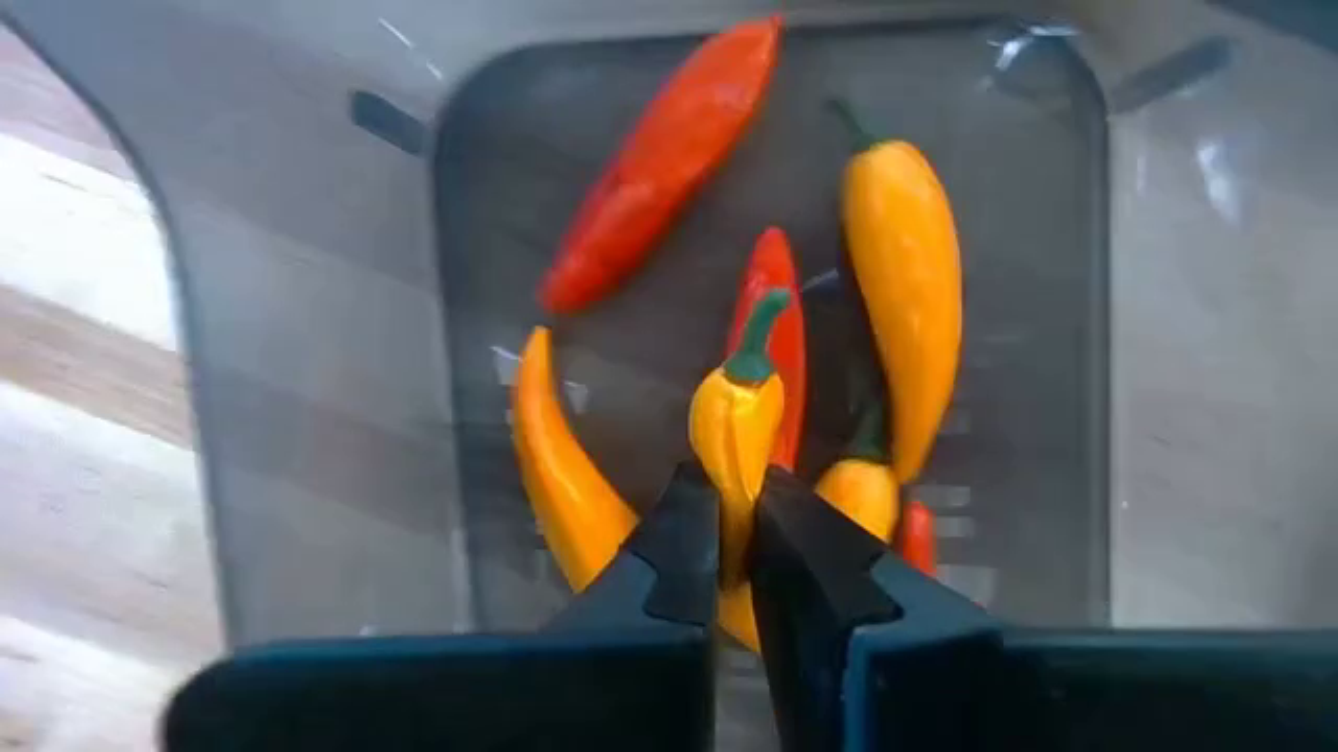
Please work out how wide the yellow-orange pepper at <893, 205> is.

15 millimeters

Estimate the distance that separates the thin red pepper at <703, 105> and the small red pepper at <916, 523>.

81 millimeters

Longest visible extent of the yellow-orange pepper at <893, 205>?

48 millimeters

